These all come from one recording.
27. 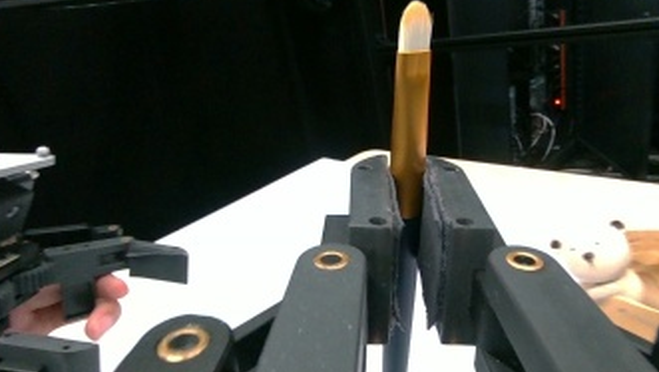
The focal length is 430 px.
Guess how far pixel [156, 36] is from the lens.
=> Around 113.4 centimeters.
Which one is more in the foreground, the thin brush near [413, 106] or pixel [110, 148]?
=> That would be the thin brush near [413, 106].
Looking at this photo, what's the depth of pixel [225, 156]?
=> It's 132.0 centimeters away.
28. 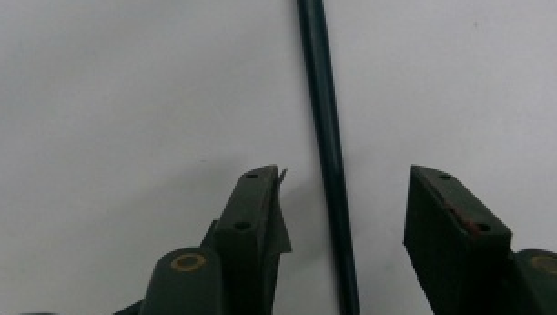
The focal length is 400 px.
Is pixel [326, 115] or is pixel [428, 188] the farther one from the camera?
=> Pixel [326, 115] lies farther out.
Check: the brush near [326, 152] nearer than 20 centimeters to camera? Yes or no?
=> Yes.
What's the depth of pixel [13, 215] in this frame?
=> The camera is 12.3 centimeters from pixel [13, 215].
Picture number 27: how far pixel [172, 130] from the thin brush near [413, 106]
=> roughly 119.8 centimeters
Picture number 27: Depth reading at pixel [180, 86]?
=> About 119.7 centimeters.
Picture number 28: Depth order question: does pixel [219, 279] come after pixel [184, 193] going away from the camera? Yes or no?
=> No.
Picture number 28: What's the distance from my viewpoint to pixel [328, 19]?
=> It's roughly 12.5 centimeters from the lens.
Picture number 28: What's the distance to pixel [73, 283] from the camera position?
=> The depth is 12.3 centimeters.
